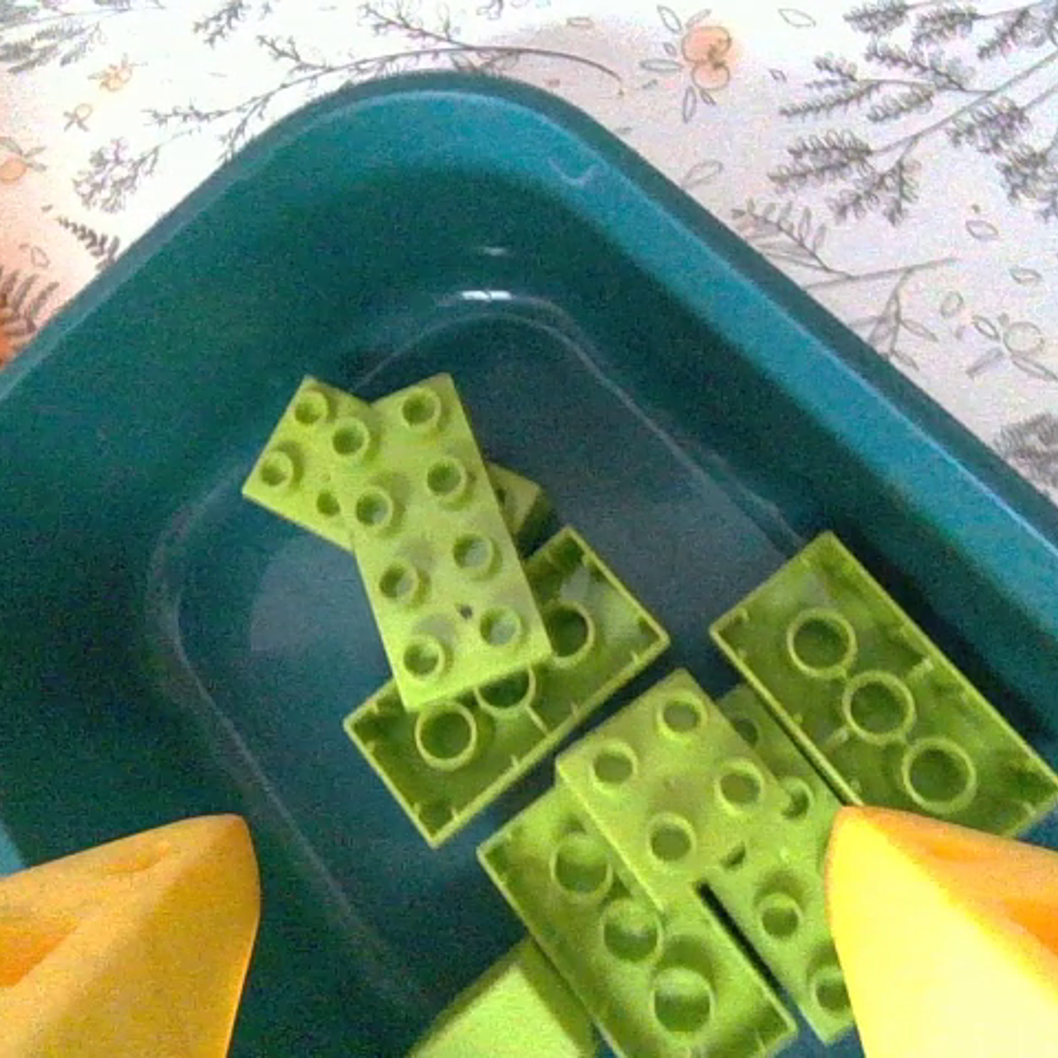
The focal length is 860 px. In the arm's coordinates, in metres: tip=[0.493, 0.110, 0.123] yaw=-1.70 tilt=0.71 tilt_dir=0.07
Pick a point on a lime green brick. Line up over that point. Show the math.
Lime green brick: at (448, 754)
Where the gripper would land: (602, 815)
Gap right in the image: about -0.034 m
Gap up in the image: about 0.012 m
Image right, in the arm's axes = (cos(yaw), sin(yaw)) = (cos(-1.70), sin(-1.70)) = (-0.129, -0.992)
Image up, in the arm's axes = (-sin(yaw), cos(yaw)) = (0.992, -0.129)
Move = gap right * image right + gap up * image up = -0.034 * (-0.129, -0.992) + 0.012 * (0.992, -0.129) = (0.016, 0.032) m
Target = tip + move = (0.493, 0.110) + (0.016, 0.032) = (0.509, 0.142) m
Length of the move = sqrt(0.016^2 + 0.032^2) = 0.036 m
Lined up before moving (within 0.02 m)? 0.036 >= 0.02, so no
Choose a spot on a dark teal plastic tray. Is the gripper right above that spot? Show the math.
Dark teal plastic tray: at (131, 651)
Where the gripper would land: (602, 815)
Gap right in the image: about -0.115 m
Gap up in the image: about 0.037 m
Image right, in the arm's axes = (cos(yaw), sin(yaw)) = (cos(-1.70), sin(-1.70)) = (-0.129, -0.992)
Image up, in the arm's axes = (-sin(yaw), cos(yaw)) = (0.992, -0.129)
Move = gap right * image right + gap up * image up = -0.115 * (-0.129, -0.992) + 0.037 * (0.992, -0.129) = (0.052, 0.109) m
Target = tip + move = (0.493, 0.110) + (0.052, 0.109) = (0.545, 0.219) m
Length of the move = sqrt(0.052^2 + 0.109^2) = 0.121 m
Lined up (within 0.02 m)? 0.121 >= 0.02, so no
